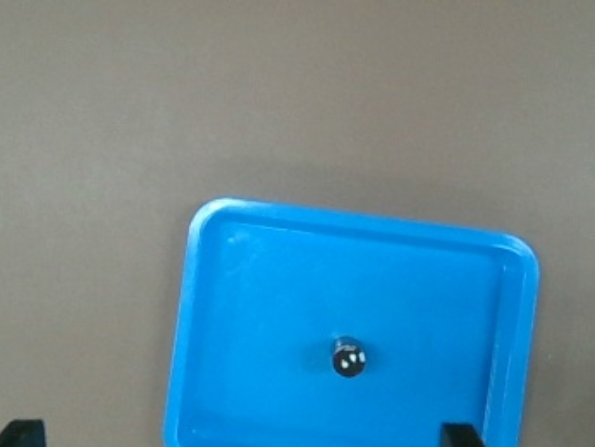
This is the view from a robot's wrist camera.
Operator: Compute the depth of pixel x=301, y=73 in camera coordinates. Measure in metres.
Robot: about 0.664 m
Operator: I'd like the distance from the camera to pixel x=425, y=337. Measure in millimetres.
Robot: about 661 mm
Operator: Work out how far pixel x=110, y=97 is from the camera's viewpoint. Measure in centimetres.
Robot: about 66.5 cm
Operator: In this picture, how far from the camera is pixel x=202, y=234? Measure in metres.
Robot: about 0.640 m
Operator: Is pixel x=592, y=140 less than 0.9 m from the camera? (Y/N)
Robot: Y
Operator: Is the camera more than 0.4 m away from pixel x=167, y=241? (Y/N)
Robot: Y
